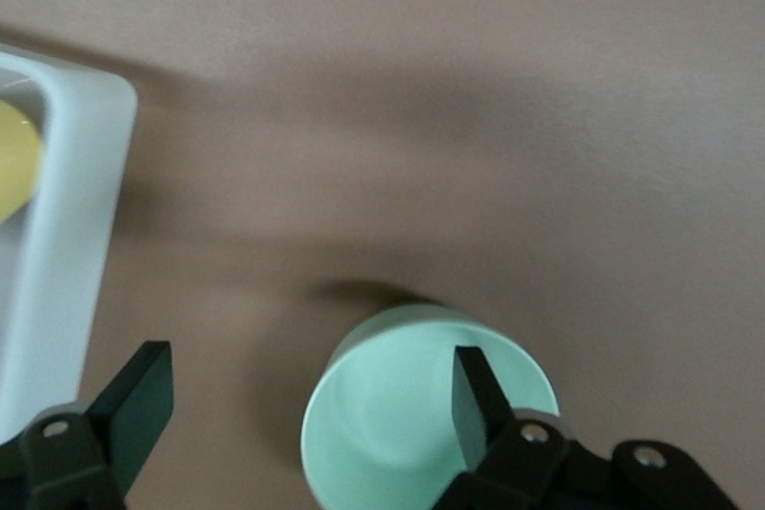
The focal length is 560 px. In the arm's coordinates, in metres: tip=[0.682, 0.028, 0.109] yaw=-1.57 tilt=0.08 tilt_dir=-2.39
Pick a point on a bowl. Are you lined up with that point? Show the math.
Bowl: at (422, 410)
Spot straight below the gripper: (314, 262)
Offset right in the picture ≈ 0.055 m
Offset up in the picture ≈ -0.085 m
Picture right, in the arm's axes = (cos(yaw), sin(yaw)) = (cos(-1.57), sin(-1.57)) = (0.001, -1.000)
Picture up, in the arm's axes = (-sin(yaw), cos(yaw)) = (1.000, 0.001)
Move = offset right × picture right + offset up × picture up = 0.055 × (0.001, -1.000) + (-0.085) × (1.000, 0.001) = (-0.085, -0.055) m
Target = tip + move = (0.682, 0.028) + (-0.085, -0.055) = (0.597, -0.027) m
Length of the move = √((-0.085)² + (-0.055)²) = 0.101 m
Lined up (within 0.02 m)? 0.101 ≥ 0.02, so no
